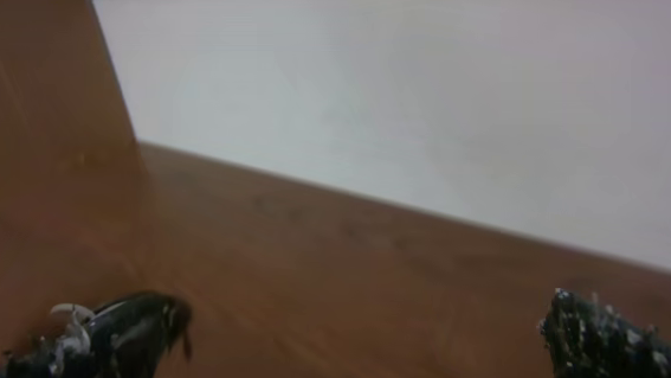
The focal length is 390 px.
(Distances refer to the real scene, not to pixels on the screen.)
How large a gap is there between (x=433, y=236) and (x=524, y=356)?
0.738ft

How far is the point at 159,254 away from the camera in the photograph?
0.594 m

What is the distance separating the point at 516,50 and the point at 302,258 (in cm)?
40.2

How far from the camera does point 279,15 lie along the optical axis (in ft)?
2.085

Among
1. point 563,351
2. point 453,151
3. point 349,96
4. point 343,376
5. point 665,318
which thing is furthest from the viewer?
point 349,96

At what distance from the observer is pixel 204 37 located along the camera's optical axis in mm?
740

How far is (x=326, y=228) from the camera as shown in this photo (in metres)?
0.630

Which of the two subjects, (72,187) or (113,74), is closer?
(72,187)

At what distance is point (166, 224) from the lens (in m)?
0.667

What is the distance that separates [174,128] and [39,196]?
0.298 metres

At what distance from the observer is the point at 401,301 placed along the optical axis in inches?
19.01

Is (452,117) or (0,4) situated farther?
(0,4)

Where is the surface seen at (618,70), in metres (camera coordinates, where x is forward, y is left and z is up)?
(0.436, -0.329, 0.138)

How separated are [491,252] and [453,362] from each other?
204mm

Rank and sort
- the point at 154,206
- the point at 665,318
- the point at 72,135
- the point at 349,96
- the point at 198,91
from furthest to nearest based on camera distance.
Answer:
the point at 72,135 → the point at 198,91 → the point at 154,206 → the point at 349,96 → the point at 665,318

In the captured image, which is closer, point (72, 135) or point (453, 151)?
point (453, 151)

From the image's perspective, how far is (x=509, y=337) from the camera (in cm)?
42.7

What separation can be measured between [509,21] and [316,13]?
0.934 ft

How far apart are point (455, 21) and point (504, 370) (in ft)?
1.395

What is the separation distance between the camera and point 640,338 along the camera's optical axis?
0.066 meters

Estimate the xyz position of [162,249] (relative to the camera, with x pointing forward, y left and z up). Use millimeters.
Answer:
(605, 271, -95)

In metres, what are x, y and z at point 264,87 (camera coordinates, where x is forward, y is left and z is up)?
(0.713, 0.130, 0.187)

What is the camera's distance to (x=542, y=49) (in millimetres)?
467
